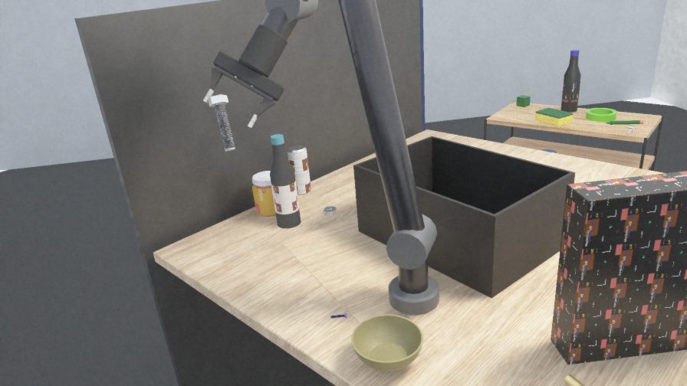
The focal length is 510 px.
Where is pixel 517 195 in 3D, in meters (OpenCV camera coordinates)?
(0.387, 0.006, 1.138)

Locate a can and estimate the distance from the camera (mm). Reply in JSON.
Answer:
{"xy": [300, 168], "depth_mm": 1411}

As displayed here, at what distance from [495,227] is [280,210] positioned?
0.557 metres

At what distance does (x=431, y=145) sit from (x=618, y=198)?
0.651m

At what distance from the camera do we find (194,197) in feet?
4.252

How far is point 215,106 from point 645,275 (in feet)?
2.472

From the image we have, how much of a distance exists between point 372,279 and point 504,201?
37.4cm

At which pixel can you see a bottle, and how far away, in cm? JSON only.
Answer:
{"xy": [284, 186], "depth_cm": 122.1}

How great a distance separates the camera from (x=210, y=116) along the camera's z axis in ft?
4.181

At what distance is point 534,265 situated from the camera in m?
1.014

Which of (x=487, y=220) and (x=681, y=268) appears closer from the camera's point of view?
(x=681, y=268)

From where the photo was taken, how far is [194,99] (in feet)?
4.045

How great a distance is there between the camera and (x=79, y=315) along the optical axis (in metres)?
2.405

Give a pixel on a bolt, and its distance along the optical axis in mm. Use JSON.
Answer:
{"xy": [222, 119], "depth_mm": 939}

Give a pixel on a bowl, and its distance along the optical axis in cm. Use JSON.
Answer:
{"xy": [387, 342], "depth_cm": 85.2}

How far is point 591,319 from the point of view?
748 mm

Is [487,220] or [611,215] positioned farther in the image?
[487,220]

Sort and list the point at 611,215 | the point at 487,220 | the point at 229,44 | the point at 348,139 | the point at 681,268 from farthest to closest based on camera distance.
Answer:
the point at 348,139 > the point at 229,44 > the point at 487,220 > the point at 681,268 > the point at 611,215

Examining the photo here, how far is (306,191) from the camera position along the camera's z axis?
144.5 cm

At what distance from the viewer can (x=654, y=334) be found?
30.32 inches

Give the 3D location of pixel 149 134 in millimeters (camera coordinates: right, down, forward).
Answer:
(-445, -135, 1173)
